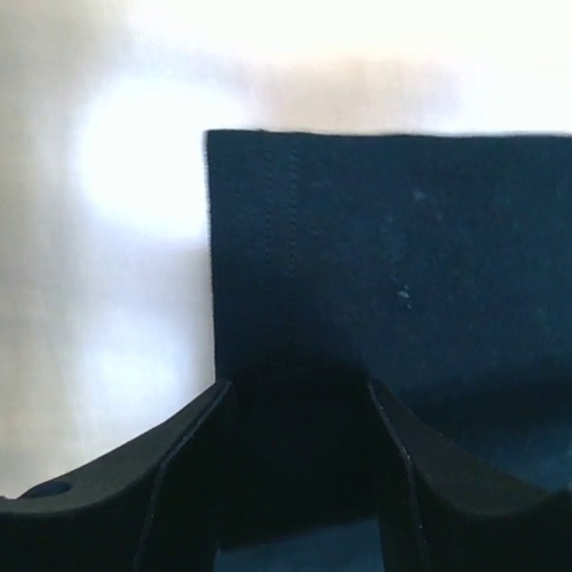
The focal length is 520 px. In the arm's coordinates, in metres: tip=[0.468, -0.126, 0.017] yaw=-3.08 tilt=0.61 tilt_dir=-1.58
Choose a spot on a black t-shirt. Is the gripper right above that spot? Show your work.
Black t-shirt: at (489, 254)
Going straight down, the gripper lands at: (298, 384)
Error right in the picture: about 0.053 m
Error up in the picture: about 0.036 m
Picture right, in the arm's axes = (cos(yaw), sin(yaw)) = (cos(-3.08), sin(-3.08)) = (-0.998, -0.062)
Picture up, in the arm's axes = (-sin(yaw), cos(yaw)) = (0.062, -0.998)
Move = error right * picture right + error up * picture up = 0.053 * (-0.998, -0.062) + 0.036 * (0.062, -0.998) = (-0.051, -0.039) m
New position = tip + move = (0.468, -0.126) + (-0.051, -0.039) = (0.417, -0.165) m
Length of the move = sqrt((-0.051)^2 + (-0.039)^2) = 0.064 m
Lined up (within 0.02 m)? 0.064 >= 0.02, so no
